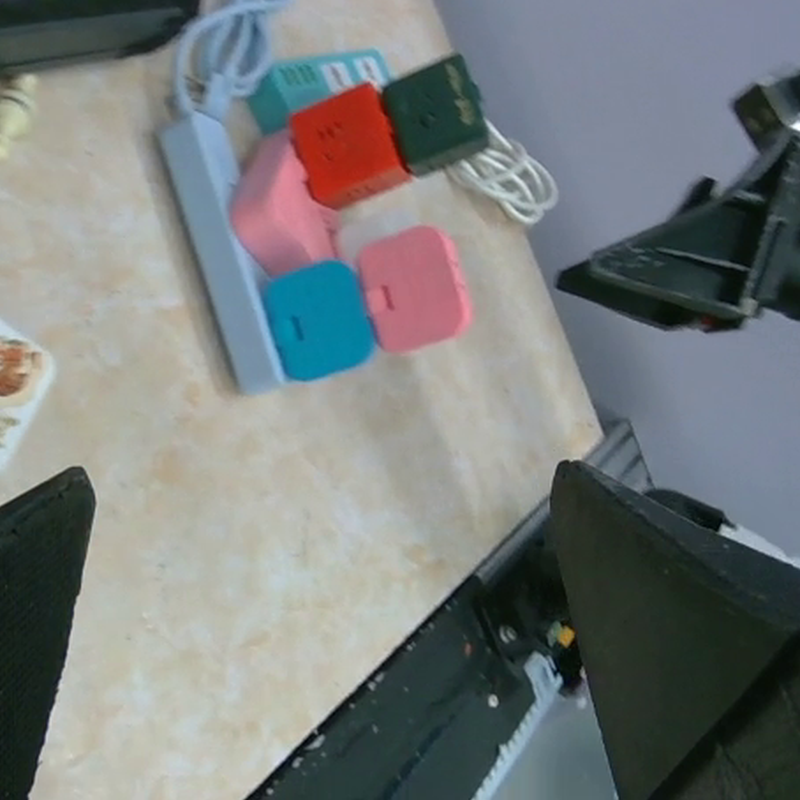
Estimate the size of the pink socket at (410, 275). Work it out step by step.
True span ≈ 6.3 cm
Opposite edges: (398, 235), (430, 342)
Span in the image = sqrt((430 - 398)^2 + (342 - 235)^2) = 112 px
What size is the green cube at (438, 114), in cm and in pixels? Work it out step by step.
True span ≈ 5.5 cm
Opposite edges: (395, 132), (480, 98)
Span in the image = sqrt((480 - 395)^2 + (132 - 98)^2) = 92 px
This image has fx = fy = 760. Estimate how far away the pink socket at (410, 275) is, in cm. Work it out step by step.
Distance = focal length * true span / span in the image = 760 * 6.3 / 112 = 42.8 cm
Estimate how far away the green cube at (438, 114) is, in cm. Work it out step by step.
Distance = focal length * true span / span in the image = 760 * 5.5 / 92 = 45.4 cm
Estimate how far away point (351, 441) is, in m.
0.536
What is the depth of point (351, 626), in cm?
48.9
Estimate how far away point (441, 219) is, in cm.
70.7
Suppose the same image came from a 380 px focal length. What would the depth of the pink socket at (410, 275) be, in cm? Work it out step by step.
Distance = focal length * true span / span in the image = 380 * 6.3 / 112 = 21.4 cm
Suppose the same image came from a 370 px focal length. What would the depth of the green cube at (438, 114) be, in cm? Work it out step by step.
Distance = focal length * true span / span in the image = 370 * 5.5 / 92 = 22.1 cm
